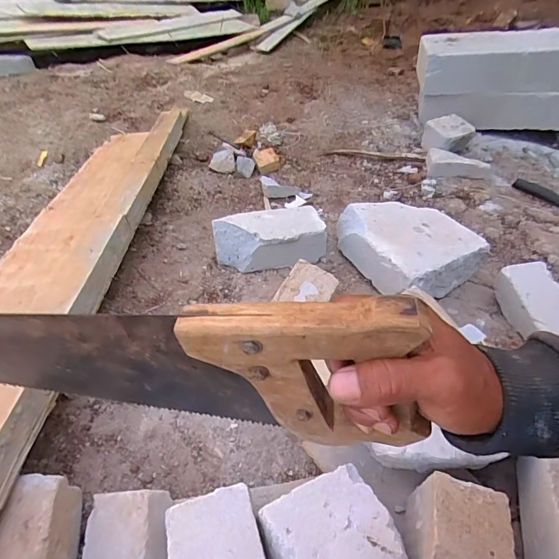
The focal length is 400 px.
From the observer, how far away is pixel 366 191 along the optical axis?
988 millimetres

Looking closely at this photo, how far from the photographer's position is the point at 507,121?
107.4cm

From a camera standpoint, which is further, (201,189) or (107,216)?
(201,189)

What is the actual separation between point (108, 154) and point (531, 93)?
3.504 ft

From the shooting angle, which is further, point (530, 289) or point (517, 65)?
point (517, 65)

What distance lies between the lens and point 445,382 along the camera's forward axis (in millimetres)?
205

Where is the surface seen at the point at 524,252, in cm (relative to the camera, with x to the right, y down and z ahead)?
(50.8, -5.7, 83.1)

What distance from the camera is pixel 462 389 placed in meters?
0.206

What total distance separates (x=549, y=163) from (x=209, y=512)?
45.66 inches

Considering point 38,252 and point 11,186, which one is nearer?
point 38,252

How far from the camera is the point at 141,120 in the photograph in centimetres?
116.7

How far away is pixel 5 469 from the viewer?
36.2 centimetres

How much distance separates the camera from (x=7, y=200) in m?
0.883

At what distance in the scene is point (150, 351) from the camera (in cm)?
25.6

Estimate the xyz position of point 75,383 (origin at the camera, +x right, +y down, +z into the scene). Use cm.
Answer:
(-14.9, 7.6, 29.3)

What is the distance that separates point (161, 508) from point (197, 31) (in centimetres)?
210.3

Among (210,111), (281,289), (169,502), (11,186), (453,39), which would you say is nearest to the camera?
(169,502)

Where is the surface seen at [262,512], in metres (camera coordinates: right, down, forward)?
(-0.016, 0.228, 0.393)

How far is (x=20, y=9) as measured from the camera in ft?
5.403

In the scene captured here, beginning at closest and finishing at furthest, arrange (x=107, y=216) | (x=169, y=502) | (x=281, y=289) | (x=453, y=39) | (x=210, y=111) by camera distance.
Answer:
(x=169, y=502), (x=281, y=289), (x=107, y=216), (x=453, y=39), (x=210, y=111)

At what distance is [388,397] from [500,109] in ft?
3.606

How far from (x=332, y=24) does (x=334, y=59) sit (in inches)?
15.41

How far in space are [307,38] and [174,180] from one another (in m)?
1.647
